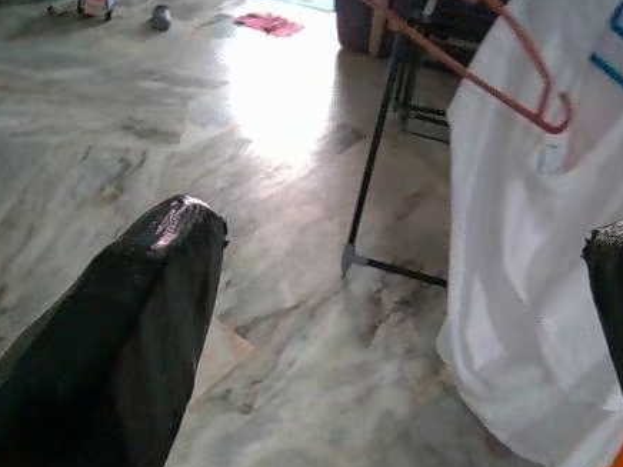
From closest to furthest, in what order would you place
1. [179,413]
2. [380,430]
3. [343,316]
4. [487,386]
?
[179,413] < [487,386] < [380,430] < [343,316]

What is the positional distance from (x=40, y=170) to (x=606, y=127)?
1171 mm

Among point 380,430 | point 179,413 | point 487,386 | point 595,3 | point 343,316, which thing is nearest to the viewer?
point 179,413

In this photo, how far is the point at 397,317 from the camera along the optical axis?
42.82 inches

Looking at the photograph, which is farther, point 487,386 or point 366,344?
point 366,344

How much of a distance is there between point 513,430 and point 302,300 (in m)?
0.448

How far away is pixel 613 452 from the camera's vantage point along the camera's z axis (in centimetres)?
65.6

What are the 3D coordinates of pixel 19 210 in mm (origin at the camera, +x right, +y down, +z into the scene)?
(-584, -47, 1210)

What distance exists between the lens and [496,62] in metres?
0.622

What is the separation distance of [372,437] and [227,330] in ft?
1.005

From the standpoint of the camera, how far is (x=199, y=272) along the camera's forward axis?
0.297 feet

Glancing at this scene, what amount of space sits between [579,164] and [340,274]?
2.126ft

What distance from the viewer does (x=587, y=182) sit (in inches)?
22.40

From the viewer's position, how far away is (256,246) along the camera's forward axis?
1.200 m

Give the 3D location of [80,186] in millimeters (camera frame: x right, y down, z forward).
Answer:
(-494, -102, 1289)

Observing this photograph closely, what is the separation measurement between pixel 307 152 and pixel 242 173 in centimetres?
20.0

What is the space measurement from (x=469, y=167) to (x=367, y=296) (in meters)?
0.482

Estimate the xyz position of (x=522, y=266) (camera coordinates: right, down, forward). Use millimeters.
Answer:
(233, 36, 629)

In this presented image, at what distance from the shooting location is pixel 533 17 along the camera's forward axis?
0.591m

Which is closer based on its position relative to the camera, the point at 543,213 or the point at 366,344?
the point at 543,213

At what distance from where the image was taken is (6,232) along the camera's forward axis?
1158 mm

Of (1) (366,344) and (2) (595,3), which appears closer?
(2) (595,3)

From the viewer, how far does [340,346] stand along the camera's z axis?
3.350 ft
